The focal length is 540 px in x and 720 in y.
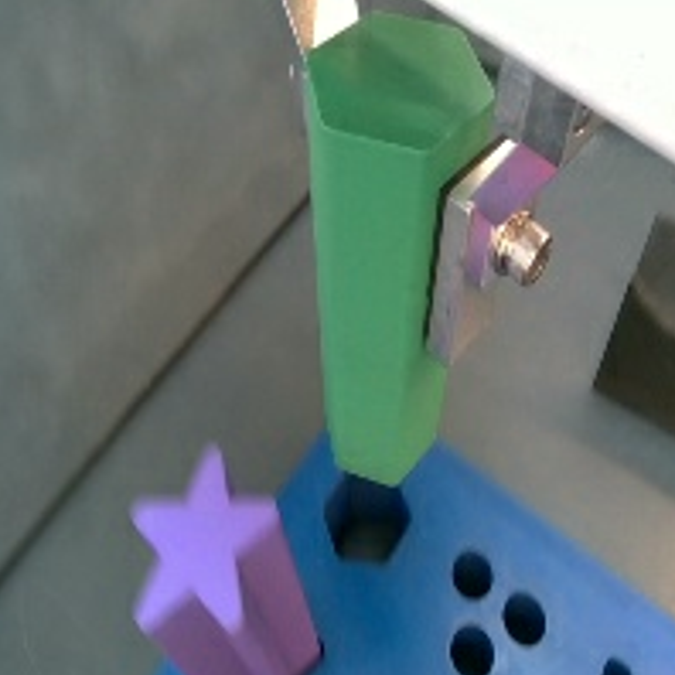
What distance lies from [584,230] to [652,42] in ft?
1.25

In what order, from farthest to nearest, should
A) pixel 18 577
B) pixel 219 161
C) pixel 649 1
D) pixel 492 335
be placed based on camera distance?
1. pixel 219 161
2. pixel 492 335
3. pixel 18 577
4. pixel 649 1

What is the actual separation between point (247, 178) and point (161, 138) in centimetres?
6.6

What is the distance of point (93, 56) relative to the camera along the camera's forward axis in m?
0.37

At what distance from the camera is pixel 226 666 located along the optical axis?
18.0 cm

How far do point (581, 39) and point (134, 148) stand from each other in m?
0.36

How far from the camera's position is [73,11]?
1.192ft

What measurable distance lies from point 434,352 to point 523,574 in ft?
0.45

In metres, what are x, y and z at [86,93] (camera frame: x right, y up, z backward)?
(-0.164, 0.119, -0.363)

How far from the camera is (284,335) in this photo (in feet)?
1.28

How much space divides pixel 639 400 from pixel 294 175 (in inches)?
11.31

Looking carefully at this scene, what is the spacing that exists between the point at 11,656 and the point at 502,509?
27.1 centimetres

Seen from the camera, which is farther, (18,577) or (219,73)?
(219,73)

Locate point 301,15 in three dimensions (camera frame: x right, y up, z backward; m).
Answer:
(-0.008, 0.055, -0.125)

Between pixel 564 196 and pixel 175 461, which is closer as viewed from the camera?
pixel 175 461

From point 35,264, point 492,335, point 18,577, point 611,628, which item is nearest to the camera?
point 611,628

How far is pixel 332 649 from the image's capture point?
23.0cm

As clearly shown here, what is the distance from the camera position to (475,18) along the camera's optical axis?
8.0 cm

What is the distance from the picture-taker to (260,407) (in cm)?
36.0

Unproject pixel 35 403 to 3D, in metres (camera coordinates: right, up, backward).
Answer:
(-0.183, -0.031, -0.329)

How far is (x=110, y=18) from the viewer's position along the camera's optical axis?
0.38 metres

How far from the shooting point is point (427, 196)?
0.12m

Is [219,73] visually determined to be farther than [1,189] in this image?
Yes
